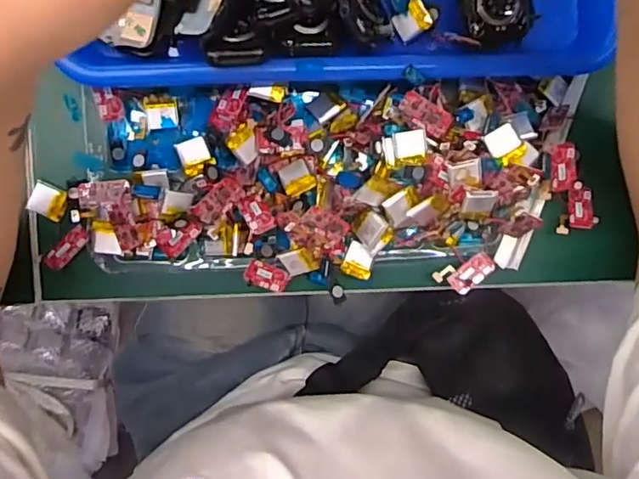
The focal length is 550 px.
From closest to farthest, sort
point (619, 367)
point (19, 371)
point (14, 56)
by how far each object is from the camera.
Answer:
point (14, 56) → point (619, 367) → point (19, 371)

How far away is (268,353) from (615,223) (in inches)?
11.61

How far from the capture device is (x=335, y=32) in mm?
306

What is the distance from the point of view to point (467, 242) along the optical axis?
354mm

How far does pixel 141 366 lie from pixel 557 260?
1.234 feet

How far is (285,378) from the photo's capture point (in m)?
0.471

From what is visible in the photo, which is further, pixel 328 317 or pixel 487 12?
pixel 328 317

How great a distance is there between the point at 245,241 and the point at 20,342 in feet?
2.209

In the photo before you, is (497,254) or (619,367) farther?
(497,254)

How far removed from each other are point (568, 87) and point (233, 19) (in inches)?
8.32

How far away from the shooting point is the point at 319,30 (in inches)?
12.11

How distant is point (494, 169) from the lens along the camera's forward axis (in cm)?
31.6

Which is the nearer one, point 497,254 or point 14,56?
point 14,56

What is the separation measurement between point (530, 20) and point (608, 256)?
6.01 inches

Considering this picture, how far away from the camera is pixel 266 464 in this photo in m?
0.304

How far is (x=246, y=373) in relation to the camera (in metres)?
0.488

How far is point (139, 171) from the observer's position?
0.318 m

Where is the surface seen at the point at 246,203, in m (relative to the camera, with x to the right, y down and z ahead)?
(-0.042, -0.021, 0.316)

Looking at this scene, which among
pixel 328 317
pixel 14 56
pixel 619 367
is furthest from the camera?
pixel 328 317

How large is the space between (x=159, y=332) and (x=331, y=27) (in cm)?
32.9

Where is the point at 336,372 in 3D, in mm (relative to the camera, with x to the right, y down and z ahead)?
(15, 112, 464)

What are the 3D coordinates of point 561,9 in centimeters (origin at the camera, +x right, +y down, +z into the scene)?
(14.5, -13.8, 33.0)

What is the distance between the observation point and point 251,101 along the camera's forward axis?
12.82 inches
